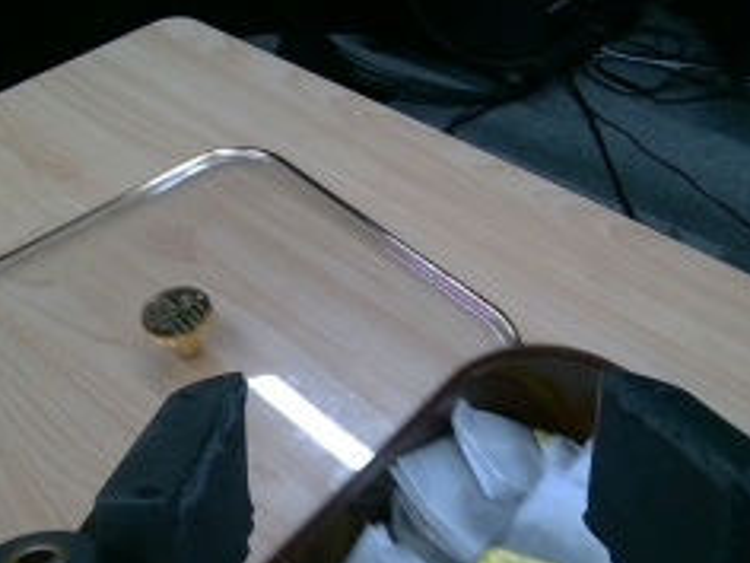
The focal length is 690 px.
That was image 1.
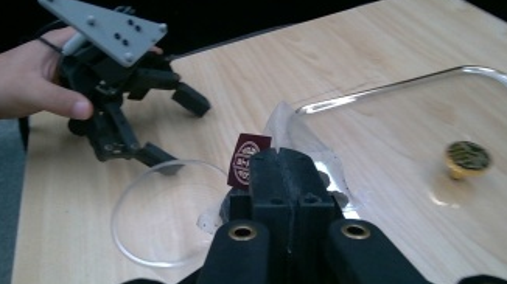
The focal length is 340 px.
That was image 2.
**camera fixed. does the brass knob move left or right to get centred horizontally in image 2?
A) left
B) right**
A) left

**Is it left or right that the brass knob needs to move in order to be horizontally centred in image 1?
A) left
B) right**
B) right

